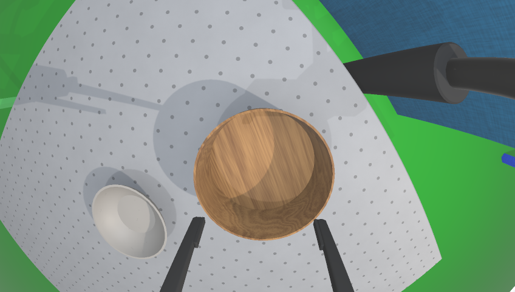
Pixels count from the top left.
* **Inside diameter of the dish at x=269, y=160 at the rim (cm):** 13.5
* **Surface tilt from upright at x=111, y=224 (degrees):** 43
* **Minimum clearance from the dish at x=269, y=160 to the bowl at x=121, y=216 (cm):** 7.0
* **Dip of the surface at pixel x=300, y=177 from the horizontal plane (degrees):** 0
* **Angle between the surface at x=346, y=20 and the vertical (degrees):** 0
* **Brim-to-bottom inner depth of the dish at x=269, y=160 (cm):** 5.9
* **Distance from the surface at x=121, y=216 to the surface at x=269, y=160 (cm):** 23.3
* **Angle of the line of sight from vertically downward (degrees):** 14
